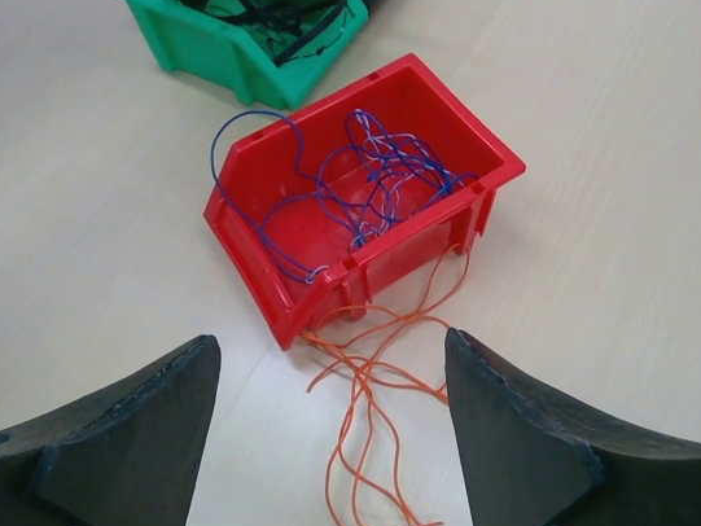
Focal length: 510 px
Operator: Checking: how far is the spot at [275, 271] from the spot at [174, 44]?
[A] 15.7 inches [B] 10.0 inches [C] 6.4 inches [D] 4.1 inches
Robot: [B] 10.0 inches
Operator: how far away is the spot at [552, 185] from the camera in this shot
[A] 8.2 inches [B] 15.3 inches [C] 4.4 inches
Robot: [B] 15.3 inches
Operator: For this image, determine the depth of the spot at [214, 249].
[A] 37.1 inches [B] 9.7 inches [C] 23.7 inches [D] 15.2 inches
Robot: [D] 15.2 inches
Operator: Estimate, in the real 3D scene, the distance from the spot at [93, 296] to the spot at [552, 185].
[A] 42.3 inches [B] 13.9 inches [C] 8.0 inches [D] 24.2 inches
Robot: [B] 13.9 inches
